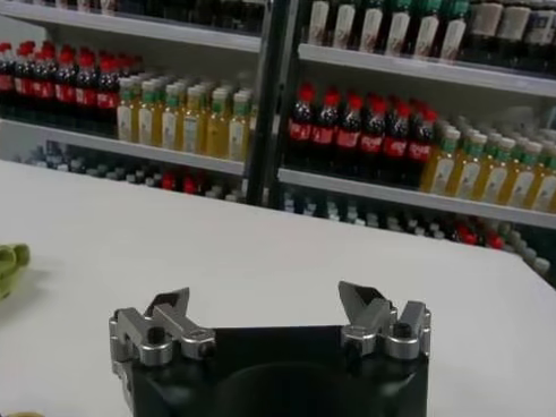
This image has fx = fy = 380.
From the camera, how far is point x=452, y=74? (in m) 1.035 metres
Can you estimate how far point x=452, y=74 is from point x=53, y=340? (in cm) 108.8 centimetres
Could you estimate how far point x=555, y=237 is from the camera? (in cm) 123.9 centimetres
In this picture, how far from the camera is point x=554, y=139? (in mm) 1197 millimetres
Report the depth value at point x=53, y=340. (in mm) 322 millimetres
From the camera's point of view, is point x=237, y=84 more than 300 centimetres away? no
